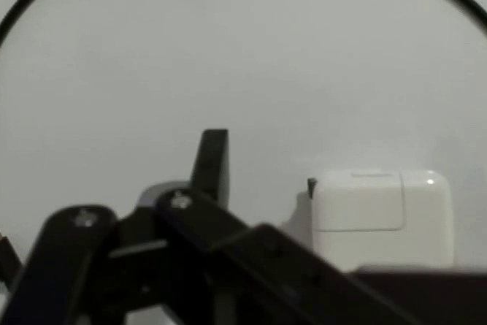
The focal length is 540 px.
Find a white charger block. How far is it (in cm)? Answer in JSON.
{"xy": [382, 210], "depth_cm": 16.3}
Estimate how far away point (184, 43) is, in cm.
20.4
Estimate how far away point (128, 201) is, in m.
0.20
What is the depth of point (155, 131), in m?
0.20
